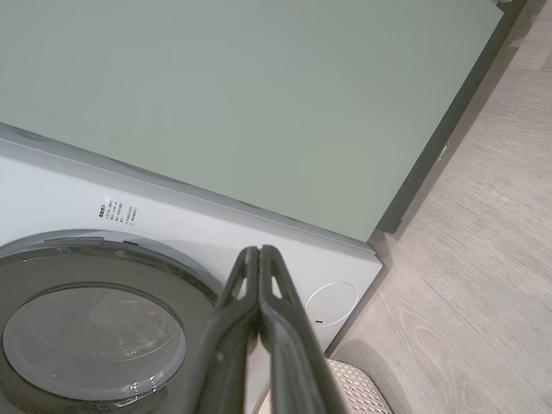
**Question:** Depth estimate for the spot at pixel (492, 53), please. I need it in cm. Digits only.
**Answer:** 57.0

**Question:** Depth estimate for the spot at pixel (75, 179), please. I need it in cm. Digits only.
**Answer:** 42.9

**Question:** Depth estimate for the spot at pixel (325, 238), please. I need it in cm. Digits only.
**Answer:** 60.6

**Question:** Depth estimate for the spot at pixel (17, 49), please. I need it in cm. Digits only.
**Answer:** 36.8

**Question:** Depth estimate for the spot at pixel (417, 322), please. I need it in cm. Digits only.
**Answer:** 57.8

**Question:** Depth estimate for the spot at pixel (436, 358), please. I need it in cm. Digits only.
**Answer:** 52.4

